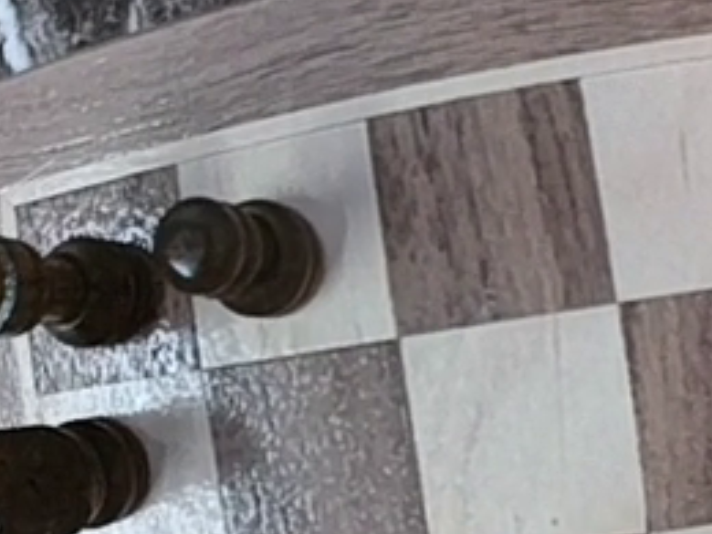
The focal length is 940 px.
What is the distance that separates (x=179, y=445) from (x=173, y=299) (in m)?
0.021

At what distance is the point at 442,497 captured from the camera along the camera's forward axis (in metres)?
0.123

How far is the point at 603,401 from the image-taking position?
0.388ft

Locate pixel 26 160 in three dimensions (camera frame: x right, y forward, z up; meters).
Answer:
(-0.053, 0.146, 0.018)

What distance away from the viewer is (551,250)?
122 millimetres

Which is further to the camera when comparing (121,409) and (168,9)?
(168,9)

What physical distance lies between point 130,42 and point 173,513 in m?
0.072

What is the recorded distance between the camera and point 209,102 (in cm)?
13.7

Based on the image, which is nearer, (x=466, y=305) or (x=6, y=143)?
(x=466, y=305)

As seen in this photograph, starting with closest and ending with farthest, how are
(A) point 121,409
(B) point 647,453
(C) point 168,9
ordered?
(B) point 647,453 < (A) point 121,409 < (C) point 168,9

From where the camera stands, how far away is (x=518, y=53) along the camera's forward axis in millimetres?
125

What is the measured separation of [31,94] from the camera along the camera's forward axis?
0.480 ft

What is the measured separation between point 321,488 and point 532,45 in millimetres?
68

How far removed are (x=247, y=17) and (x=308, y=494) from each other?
7.0 centimetres

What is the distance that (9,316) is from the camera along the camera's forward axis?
0.360 feet

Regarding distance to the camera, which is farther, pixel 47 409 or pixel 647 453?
pixel 47 409

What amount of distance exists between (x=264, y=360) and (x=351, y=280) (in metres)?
0.017

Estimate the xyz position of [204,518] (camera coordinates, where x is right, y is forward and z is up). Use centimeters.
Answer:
(-2.3, 13.3, -3.6)

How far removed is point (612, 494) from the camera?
0.117 meters

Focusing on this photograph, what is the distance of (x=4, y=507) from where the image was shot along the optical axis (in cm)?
10.5

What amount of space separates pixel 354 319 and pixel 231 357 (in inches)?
0.75

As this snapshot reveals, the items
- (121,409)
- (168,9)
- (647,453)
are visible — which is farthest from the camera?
(168,9)

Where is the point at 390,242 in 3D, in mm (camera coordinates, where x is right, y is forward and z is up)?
(5, 128, 3)
